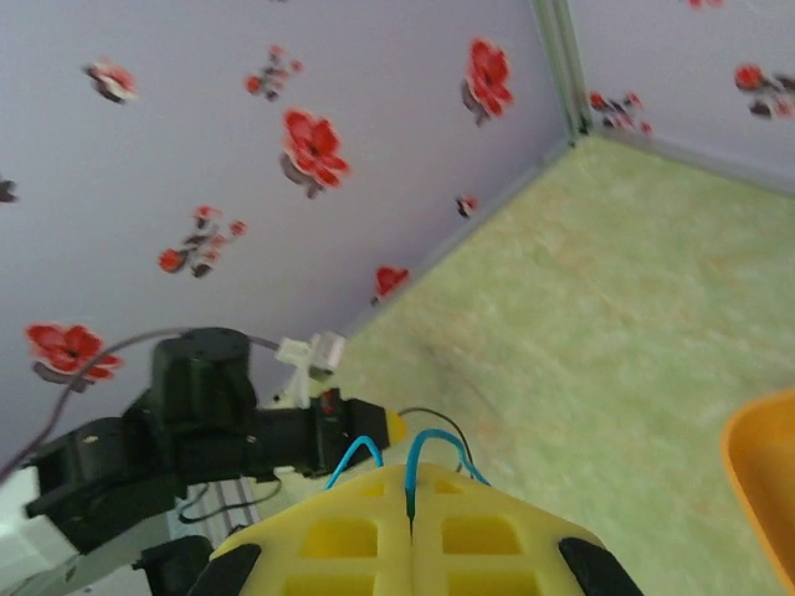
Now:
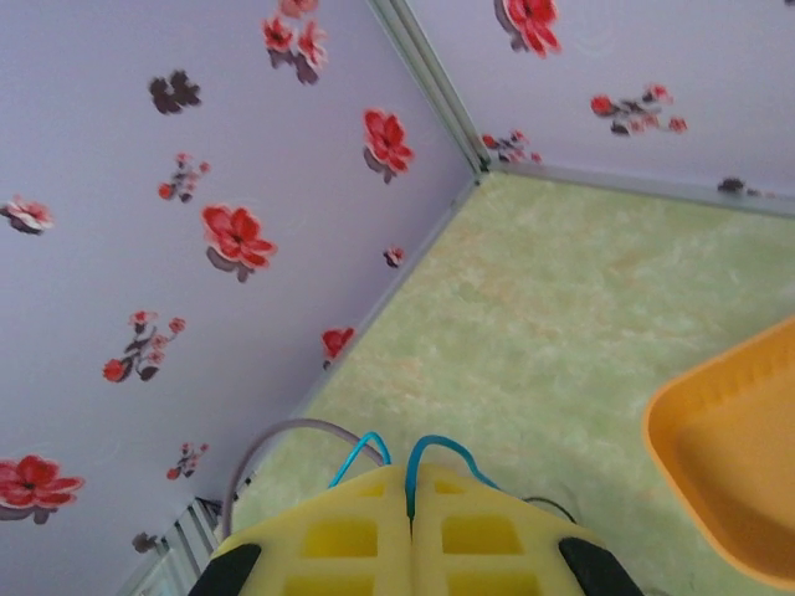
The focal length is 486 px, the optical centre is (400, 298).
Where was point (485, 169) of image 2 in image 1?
[583, 131]
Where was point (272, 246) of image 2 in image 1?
[347, 166]
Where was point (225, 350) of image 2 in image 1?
[279, 264]
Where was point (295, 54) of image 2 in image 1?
out of view
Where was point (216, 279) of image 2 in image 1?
[285, 190]
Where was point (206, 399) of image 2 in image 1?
[252, 309]
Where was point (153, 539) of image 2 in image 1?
hidden
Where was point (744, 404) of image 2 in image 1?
out of view
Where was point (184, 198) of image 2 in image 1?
[270, 95]
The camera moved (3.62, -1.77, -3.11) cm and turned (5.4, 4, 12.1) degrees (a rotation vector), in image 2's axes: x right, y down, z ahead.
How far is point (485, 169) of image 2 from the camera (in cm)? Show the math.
Same point in image 1: (583, 131)
Lens distortion: small
Without the rotation = (583, 131) rotated by (-5.4, -4, -12.1) degrees = (509, 154)
Shift in x = 509 - 485 = 24 px
Pixels from centre = 509 - 400 = 109 px
Depth = (focal length * move right - pixels from centre * move ahead) / shift = (486 * 3.62 - 109 * (-3.11)) / 24 = (1759.32 - (-338.99)) / 24 = 2098.31 / 24 = 87.4 cm
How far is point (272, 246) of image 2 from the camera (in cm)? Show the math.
Same point in image 1: (347, 166)
Lens distortion: small
Without the rotation = (347, 166) rotated by (-5.4, -4, -12.1) degrees = (292, 230)
Shift in x = 292 - 272 = 20 px
Pixels from centre = 292 - 400 = -108 px
Depth = (focal length * move right - pixels from centre * move ahead) / shift = (486 * 3.62 - (-108) * (-3.11)) / 20 = (1759.32 - 335.88) / 20 = 1423.44 / 20 = 71.2 cm
